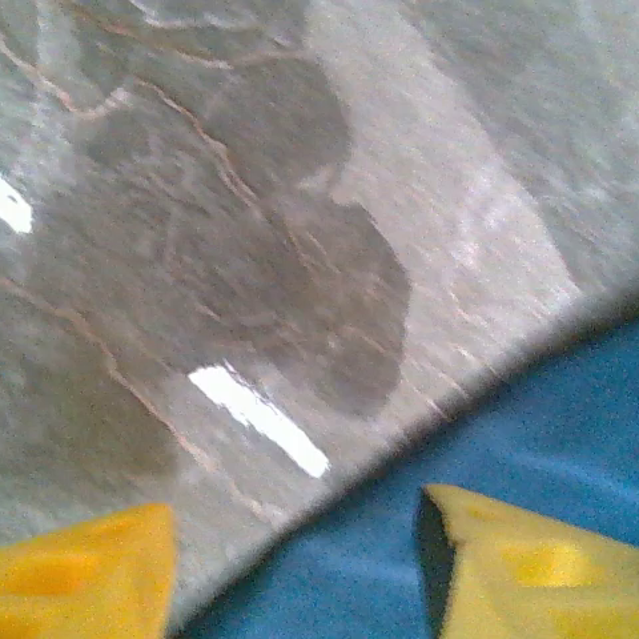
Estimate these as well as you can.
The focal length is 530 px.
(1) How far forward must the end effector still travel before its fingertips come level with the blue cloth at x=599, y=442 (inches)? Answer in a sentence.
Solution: For the fingertips to be even with the blue cloth at x=599, y=442, the arm must advance 0.5 in.
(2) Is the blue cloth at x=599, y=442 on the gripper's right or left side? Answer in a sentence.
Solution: To grasp the blue cloth at x=599, y=442, the jaws have to slide right.
